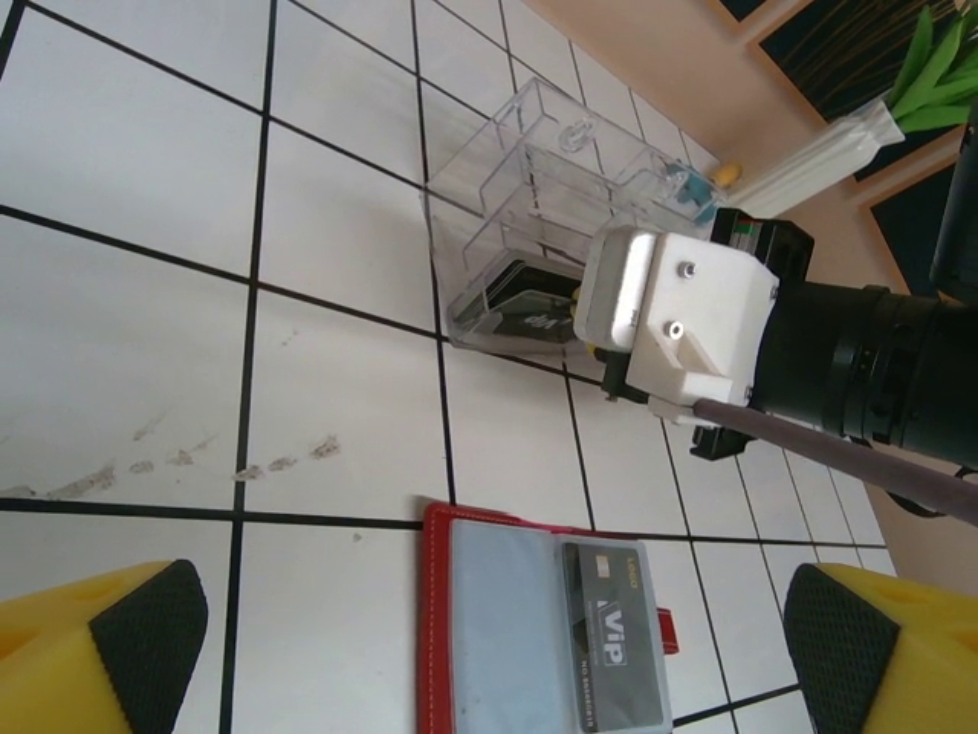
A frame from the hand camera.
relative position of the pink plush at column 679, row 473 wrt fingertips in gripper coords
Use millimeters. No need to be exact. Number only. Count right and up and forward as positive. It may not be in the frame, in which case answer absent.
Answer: absent
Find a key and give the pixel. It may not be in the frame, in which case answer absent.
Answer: absent
